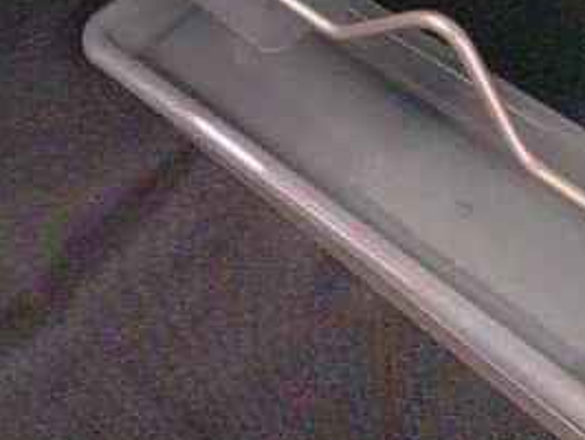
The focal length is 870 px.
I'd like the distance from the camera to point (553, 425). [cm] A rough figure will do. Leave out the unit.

22

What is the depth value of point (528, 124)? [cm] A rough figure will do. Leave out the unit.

25

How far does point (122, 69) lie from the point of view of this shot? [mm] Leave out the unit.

252

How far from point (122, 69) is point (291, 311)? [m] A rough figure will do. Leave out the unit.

0.09

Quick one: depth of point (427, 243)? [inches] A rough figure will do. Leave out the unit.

9

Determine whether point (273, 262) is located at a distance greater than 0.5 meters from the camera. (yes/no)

No

